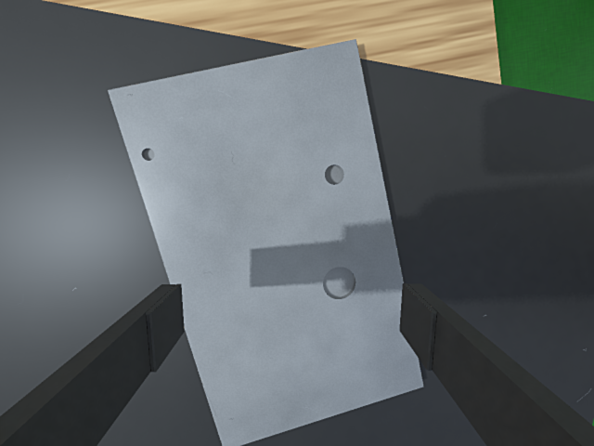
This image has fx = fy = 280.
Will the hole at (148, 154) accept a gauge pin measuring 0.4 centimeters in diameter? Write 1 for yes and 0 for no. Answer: 1
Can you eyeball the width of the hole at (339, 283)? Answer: about 1.9 centimeters
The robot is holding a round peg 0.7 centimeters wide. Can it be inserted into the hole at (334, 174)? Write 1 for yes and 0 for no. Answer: 1
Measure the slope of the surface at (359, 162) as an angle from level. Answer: about 0 deg
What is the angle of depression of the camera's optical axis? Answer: about 80 deg
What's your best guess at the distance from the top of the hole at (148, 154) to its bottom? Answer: about 0.3 centimeters
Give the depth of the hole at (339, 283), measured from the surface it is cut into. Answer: about 0.3 centimeters
